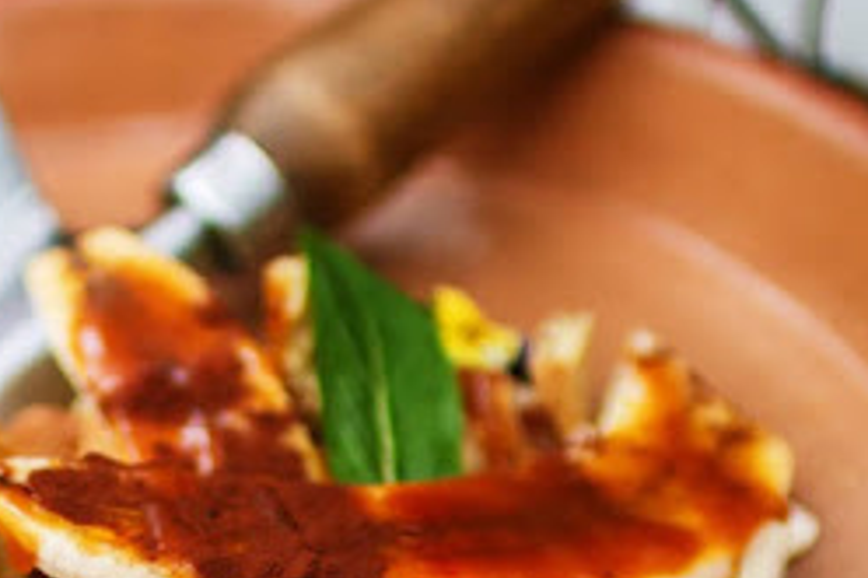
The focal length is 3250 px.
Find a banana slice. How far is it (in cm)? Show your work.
Pixel: (425, 534)
Opposite edges: (33, 562), (782, 499)
Span in the image = √((782 - 33)² + (562 - 499)²) = 752 px
Real span ≈ 10.1 cm
Depth = focal length · real span / span in the image = 3250 · 10.1 / 752 = 43.7 cm
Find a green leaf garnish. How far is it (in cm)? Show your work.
Pixel: (379, 373)
Opposite edges: (316, 232), (418, 478)
Span in the image = √((418 - 316)² + (478 - 232)²) = 266 px
Real span ≈ 3.8 cm
Depth = focal length · real span / span in the image = 3250 · 3.8 / 266 = 46.4 cm
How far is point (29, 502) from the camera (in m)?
0.429
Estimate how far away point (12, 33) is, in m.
0.538
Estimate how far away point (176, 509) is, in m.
0.434
